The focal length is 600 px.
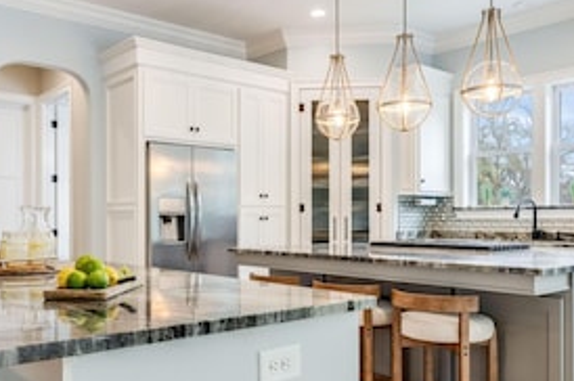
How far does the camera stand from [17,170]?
6088 millimetres

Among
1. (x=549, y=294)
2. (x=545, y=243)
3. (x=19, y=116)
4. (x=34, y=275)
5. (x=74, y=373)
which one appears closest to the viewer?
(x=74, y=373)

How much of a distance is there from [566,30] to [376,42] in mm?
1610

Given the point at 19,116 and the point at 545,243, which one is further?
the point at 19,116

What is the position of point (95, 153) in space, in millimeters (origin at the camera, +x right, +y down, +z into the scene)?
(-1599, -298, 4937)

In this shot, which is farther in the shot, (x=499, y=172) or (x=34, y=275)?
(x=499, y=172)

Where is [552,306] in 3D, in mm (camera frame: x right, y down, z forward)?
(1148, 509, 2596)

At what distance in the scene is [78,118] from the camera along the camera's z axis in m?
5.12

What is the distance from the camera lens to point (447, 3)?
16.5 feet

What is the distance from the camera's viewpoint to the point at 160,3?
16.1 ft

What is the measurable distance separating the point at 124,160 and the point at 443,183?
2.93 meters

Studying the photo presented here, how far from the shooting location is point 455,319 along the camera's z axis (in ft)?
8.47

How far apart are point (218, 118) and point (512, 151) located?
8.86 feet

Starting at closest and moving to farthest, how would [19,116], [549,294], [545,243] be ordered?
[549,294] < [545,243] < [19,116]

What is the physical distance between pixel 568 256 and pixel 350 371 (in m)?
1.81

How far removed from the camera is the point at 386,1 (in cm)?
494

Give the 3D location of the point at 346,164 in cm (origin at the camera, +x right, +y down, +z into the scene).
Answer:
(55, -23, 557)

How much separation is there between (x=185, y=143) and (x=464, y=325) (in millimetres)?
2999

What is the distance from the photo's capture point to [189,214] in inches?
190

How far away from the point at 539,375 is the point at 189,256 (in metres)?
2.90

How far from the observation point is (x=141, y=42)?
183 inches

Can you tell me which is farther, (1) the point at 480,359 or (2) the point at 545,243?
(2) the point at 545,243

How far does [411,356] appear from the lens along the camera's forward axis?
3.17 m
